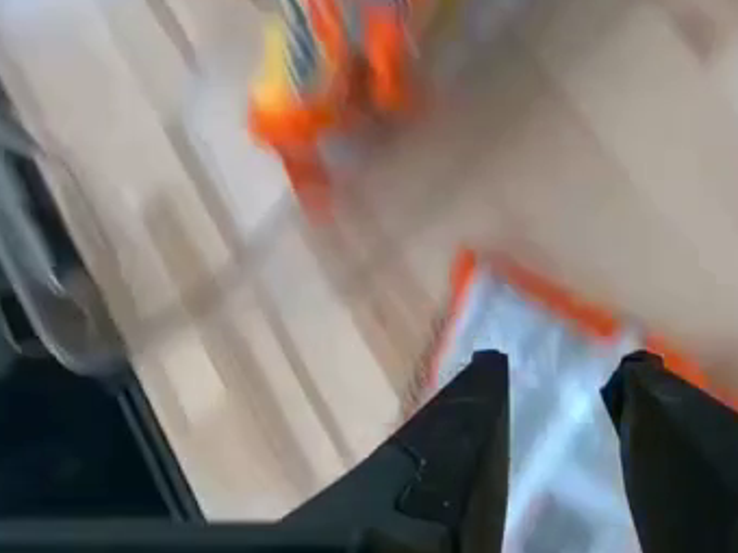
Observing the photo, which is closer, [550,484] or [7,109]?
[550,484]

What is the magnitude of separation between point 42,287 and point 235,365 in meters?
0.163

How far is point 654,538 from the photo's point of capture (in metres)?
0.080

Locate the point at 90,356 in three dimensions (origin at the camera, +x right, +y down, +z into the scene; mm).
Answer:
(-152, 45, 425)

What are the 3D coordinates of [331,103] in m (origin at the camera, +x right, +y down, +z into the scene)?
(-0.010, -0.051, 0.208)

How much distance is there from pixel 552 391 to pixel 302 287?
147mm

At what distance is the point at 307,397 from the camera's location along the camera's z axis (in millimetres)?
330

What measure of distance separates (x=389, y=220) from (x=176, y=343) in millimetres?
153

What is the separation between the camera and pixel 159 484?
0.399 metres

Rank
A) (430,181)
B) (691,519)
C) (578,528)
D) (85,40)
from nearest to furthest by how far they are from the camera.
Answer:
(691,519) < (578,528) < (430,181) < (85,40)

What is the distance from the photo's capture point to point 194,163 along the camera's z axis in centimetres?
38.2

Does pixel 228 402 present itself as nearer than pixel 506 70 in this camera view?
No

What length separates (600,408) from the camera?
0.677ft

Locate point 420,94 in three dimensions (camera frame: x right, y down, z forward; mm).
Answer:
(22, -75, 286)

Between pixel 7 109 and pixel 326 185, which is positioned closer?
pixel 326 185

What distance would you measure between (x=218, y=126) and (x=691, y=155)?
9.40 inches

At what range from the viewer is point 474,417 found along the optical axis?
78 mm

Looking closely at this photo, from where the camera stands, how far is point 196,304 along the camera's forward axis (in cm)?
38.2

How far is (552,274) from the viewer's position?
249 mm

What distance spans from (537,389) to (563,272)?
0.162ft

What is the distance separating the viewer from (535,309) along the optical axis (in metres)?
0.232

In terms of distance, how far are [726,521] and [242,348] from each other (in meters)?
0.313

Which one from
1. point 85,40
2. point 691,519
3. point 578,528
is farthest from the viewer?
point 85,40
